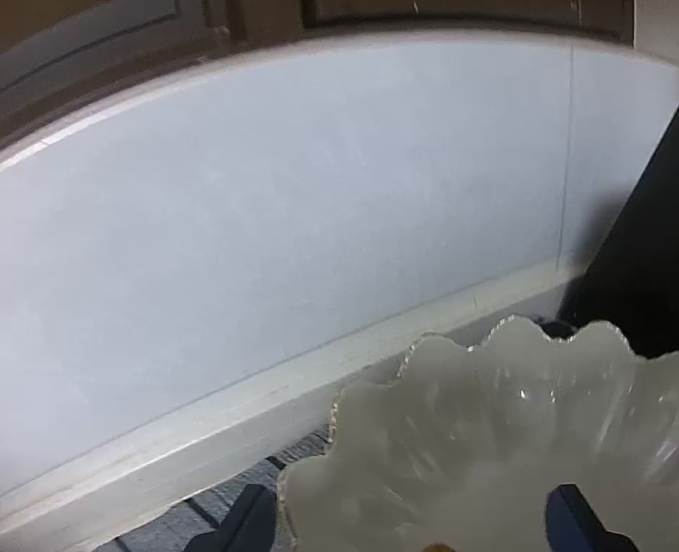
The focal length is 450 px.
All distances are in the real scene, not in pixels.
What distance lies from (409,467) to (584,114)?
300mm

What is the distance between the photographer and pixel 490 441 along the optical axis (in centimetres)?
25.5

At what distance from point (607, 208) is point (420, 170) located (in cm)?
21.6

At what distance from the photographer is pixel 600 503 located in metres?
0.204

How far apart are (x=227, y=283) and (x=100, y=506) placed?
0.182m

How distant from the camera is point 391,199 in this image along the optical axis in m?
0.276

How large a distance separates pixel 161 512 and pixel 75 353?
12.6cm

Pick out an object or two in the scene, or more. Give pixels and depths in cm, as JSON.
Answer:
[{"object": "bowl", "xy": [653, 382], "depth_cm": 22.8}]

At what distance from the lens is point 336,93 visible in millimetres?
232

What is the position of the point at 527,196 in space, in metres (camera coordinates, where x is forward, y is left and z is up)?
(0.319, -0.141, 0.067)

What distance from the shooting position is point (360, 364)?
30.4 cm

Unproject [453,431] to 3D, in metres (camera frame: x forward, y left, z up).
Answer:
(0.255, -0.070, -0.095)

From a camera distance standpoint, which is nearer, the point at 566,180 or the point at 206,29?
the point at 206,29

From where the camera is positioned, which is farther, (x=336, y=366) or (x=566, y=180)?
(x=566, y=180)

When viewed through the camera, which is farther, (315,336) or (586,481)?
(315,336)

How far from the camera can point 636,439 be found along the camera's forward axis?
0.732ft

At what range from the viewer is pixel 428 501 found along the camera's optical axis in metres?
0.232

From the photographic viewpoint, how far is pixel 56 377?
226 millimetres
